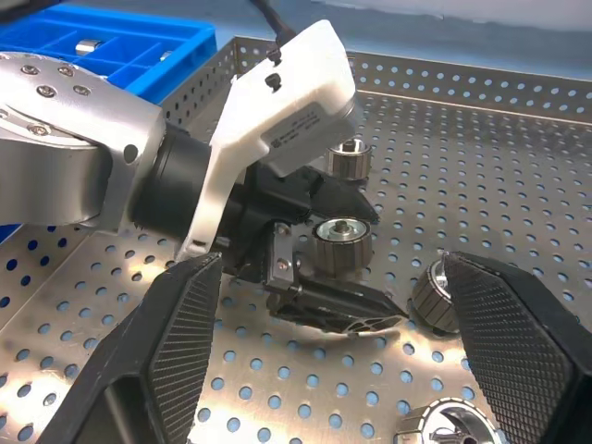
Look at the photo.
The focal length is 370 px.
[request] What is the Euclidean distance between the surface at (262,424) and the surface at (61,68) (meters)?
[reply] 0.173 metres
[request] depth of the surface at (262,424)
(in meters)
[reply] 0.174 metres
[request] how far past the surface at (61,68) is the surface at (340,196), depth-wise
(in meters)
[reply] 0.083 metres
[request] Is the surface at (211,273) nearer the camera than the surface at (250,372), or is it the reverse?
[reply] the surface at (211,273)
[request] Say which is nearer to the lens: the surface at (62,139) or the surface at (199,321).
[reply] the surface at (199,321)
